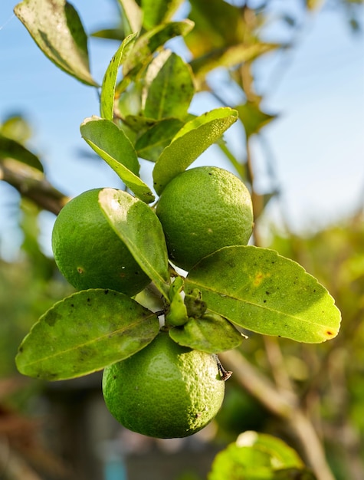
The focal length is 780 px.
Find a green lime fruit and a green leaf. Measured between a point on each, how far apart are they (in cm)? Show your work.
Green lime fruit: pixel (164, 389), depth ≈ 30.5 cm
Green leaf: pixel (266, 294), depth ≈ 30.3 cm
Offset across the image ≈ 5.4 cm
Depth offset = 30.5 − 30.3 = 0.2 cm
Total distance = √(offset across the image² + depth offset²) = √(5.4² + 0.2²) = 5.4 cm
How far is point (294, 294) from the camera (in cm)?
30.0
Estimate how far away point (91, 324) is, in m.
0.294
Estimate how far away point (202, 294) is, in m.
0.313
